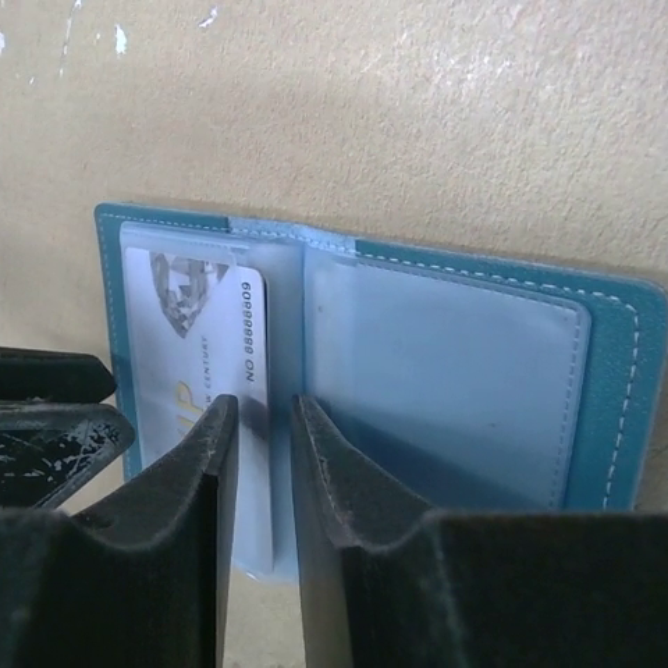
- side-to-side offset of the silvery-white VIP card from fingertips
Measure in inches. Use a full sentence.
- The TCP must translate sideways to align with the silvery-white VIP card, by 0.7 inches to the left.
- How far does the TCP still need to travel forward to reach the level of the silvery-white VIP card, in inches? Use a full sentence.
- The gripper's remaining advance to be level with the silvery-white VIP card is 0.9 inches.
